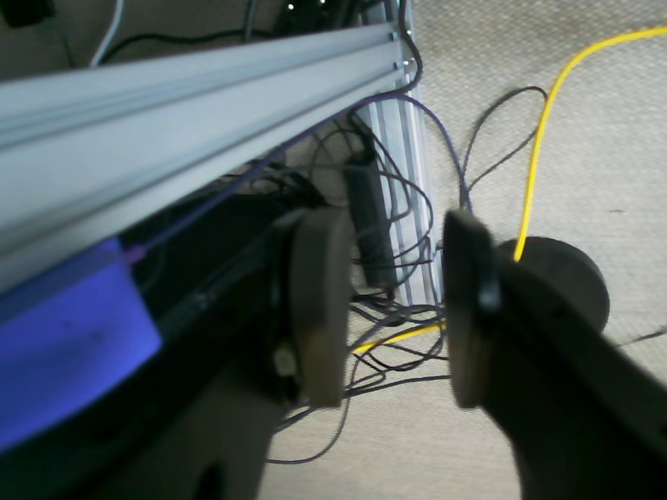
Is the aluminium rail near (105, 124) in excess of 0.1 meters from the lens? yes
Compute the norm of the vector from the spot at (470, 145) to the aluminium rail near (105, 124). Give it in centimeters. 51.0
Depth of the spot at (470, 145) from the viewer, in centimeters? 61.3
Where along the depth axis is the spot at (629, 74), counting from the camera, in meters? 0.505
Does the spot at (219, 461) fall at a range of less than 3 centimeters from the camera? no
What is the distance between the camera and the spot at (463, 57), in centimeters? 57.3
